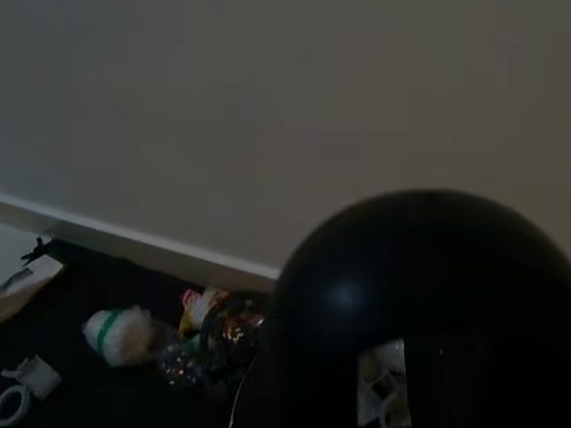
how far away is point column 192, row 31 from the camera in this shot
0.441 meters

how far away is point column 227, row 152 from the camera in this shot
0.535 meters

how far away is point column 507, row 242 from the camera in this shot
0.059 meters

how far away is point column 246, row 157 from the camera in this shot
0.529 meters

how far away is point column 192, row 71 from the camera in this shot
0.475 meters

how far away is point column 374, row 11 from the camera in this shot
0.361 meters

